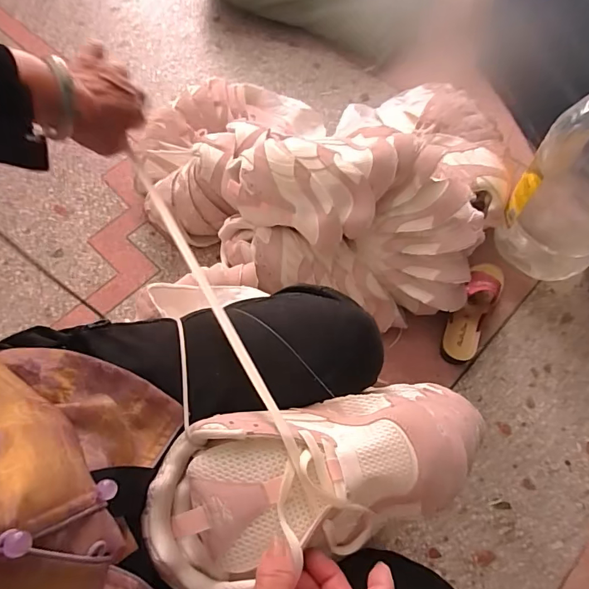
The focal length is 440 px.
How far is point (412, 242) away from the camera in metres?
0.73

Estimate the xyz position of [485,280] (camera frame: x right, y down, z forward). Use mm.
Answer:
(368, -25, 838)

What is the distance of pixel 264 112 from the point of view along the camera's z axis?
42.27 inches

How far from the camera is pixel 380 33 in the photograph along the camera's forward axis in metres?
1.20

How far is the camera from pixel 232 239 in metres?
0.80

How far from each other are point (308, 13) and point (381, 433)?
1.21 m

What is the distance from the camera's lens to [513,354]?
83.3cm

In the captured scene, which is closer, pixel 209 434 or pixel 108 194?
pixel 209 434

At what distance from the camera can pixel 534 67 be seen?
0.97m

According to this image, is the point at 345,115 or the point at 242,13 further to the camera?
the point at 242,13

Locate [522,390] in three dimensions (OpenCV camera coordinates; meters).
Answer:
(0.430, 0.182, 0.797)

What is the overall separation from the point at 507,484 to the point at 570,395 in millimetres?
211

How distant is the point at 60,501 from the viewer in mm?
199

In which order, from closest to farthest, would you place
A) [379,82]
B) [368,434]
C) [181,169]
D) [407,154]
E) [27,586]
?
[27,586], [368,434], [407,154], [181,169], [379,82]

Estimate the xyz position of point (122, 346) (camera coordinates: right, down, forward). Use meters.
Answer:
(-0.142, 0.045, 0.370)

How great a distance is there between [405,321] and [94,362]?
61.8 centimetres

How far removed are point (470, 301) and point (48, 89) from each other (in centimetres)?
74.1

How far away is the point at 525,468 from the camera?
0.73 m

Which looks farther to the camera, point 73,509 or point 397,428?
point 397,428

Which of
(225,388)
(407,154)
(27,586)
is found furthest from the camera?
(407,154)

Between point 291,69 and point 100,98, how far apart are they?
0.91 meters

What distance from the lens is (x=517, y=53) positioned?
1.01m

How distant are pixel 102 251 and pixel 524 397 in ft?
2.95
